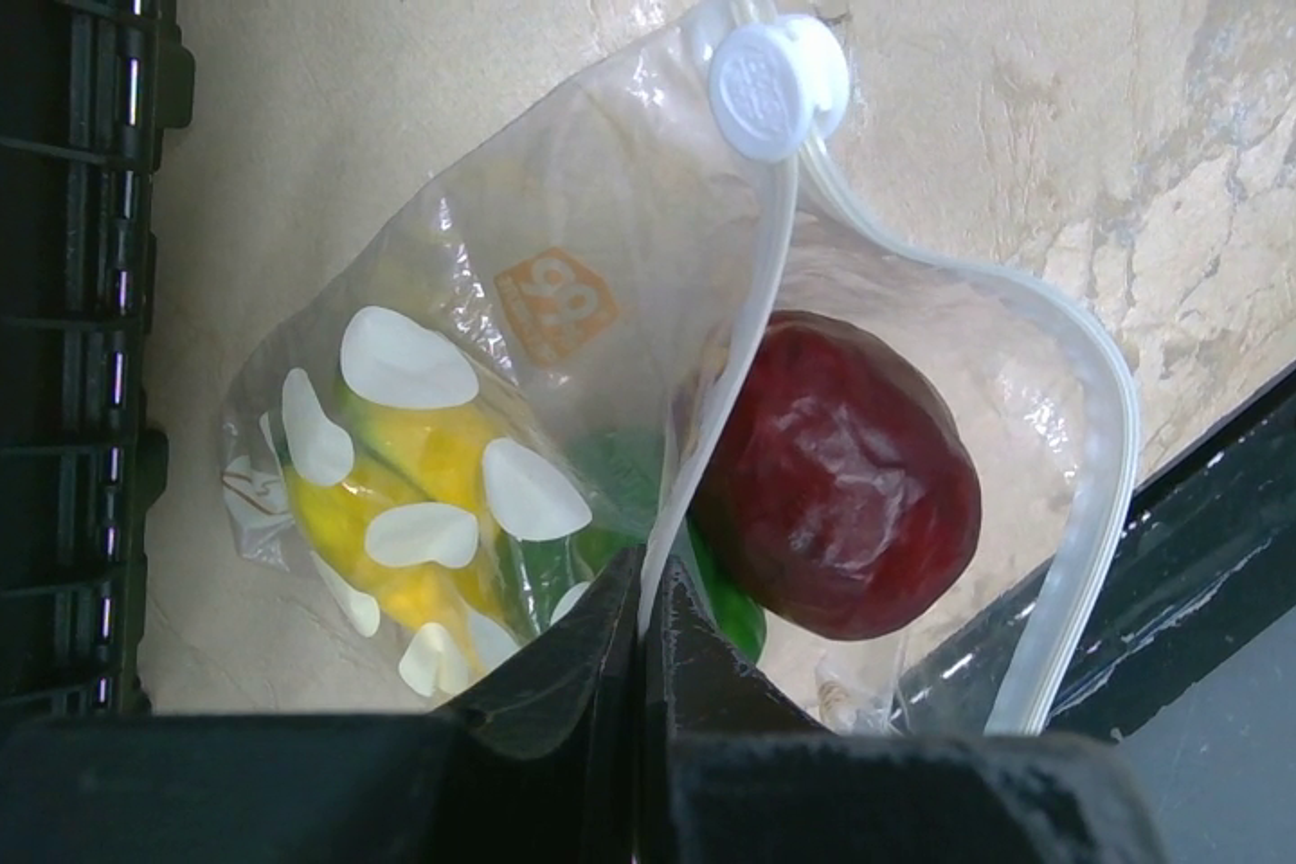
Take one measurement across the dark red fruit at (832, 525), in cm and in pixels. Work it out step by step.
Physical span ≈ 7.1 cm
Edge pixels: (792, 620), (904, 361)
Apparent span = √((904 - 792)² + (620 - 361)²) = 282 px
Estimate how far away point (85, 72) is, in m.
0.137
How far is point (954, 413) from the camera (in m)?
0.334
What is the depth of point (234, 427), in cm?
26.3
